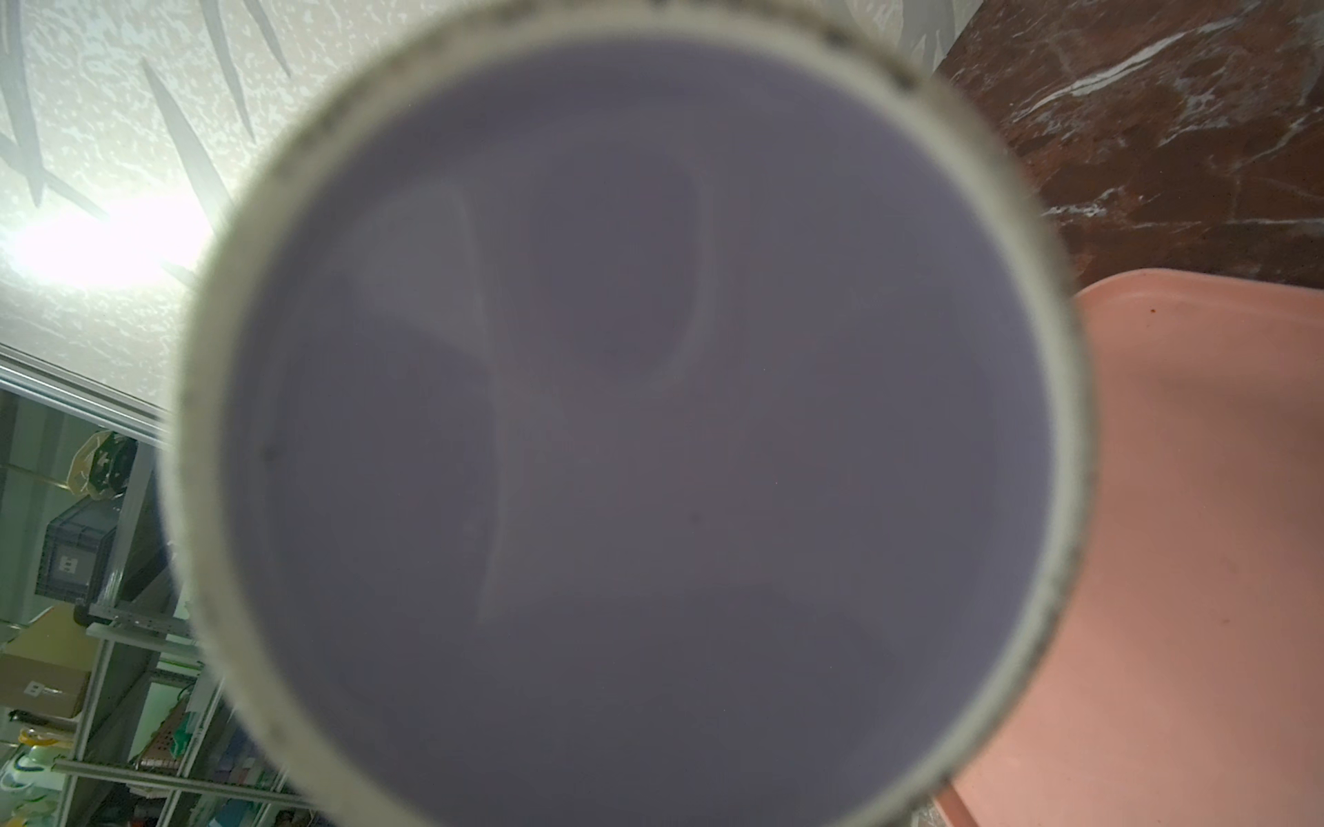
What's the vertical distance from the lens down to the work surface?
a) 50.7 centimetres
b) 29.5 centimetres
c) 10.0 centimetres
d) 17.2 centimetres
b
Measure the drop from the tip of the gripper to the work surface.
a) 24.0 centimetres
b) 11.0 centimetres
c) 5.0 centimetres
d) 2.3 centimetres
a
